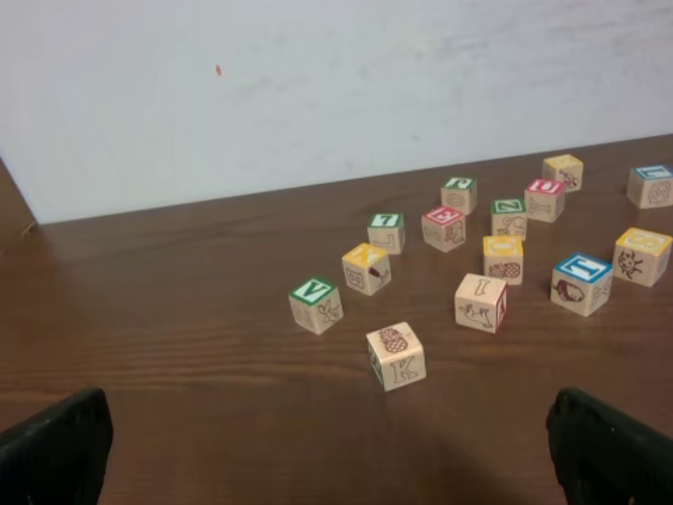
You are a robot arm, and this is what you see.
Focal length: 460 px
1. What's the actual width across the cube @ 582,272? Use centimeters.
About 4.1 centimeters.
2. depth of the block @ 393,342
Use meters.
About 0.302 meters.
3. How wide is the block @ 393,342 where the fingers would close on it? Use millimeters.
About 34 millimeters.
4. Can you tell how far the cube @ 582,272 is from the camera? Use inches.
About 12.8 inches.
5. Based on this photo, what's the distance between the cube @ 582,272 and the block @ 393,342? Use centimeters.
About 14.8 centimeters.
